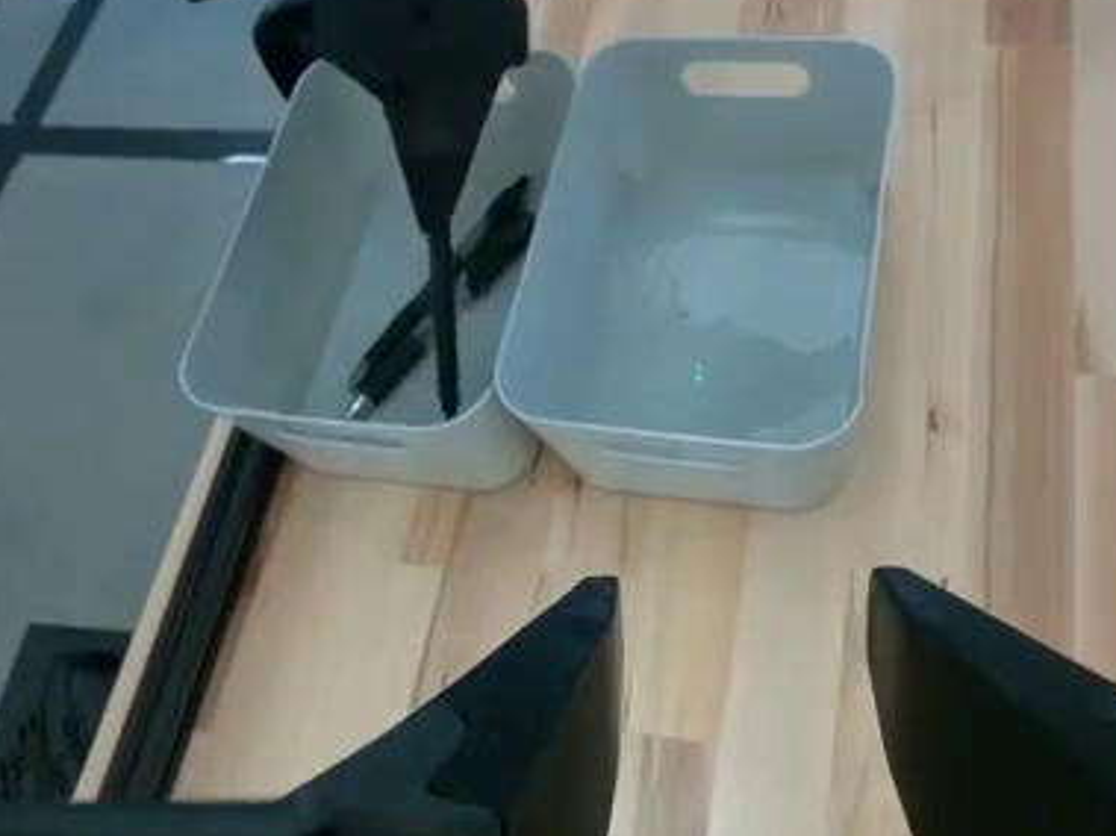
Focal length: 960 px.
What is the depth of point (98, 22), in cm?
202.0
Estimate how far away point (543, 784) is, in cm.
6.7
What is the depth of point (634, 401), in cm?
44.2
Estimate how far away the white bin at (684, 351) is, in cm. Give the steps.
Physical size ≈ 20.4 cm
Edge pixels: (667, 492), (720, 39)
Apparent size = √((720 - 667)² + (492 - 39)²) = 456 px
Distance = focal length · physical size / apparent size = 960 · 20.4 / 456 = 42.9 cm
